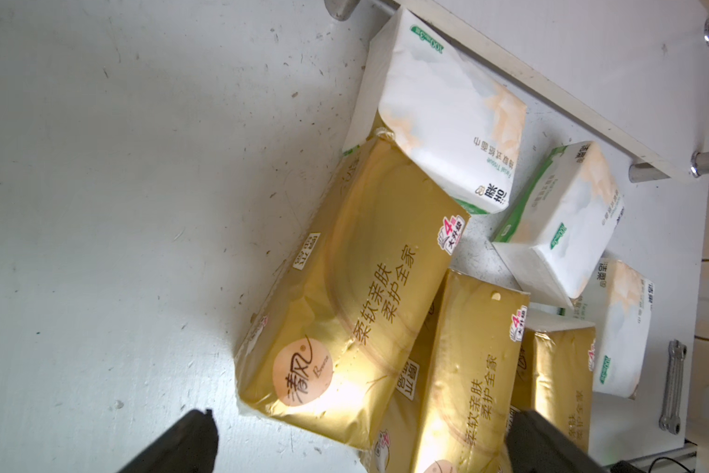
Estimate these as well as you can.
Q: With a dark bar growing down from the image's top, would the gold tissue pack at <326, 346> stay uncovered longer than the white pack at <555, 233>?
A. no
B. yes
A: B
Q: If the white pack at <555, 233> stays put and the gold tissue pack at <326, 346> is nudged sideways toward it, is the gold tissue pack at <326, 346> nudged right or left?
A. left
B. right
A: B
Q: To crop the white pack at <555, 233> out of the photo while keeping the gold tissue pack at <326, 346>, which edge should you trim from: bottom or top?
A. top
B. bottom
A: A
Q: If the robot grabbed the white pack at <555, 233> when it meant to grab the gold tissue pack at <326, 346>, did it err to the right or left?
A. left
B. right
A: B
